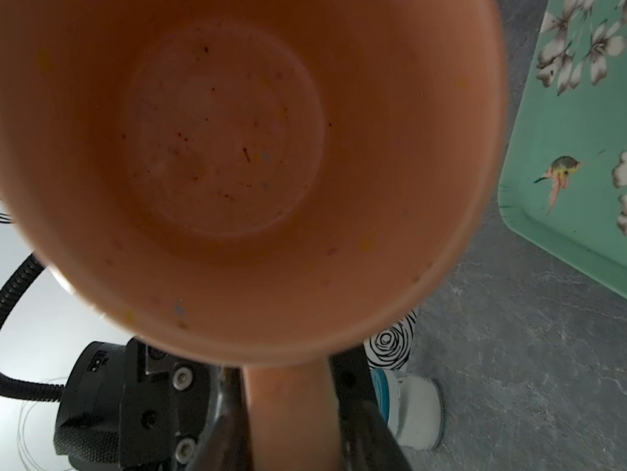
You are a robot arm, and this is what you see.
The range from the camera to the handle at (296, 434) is 8 centimetres.
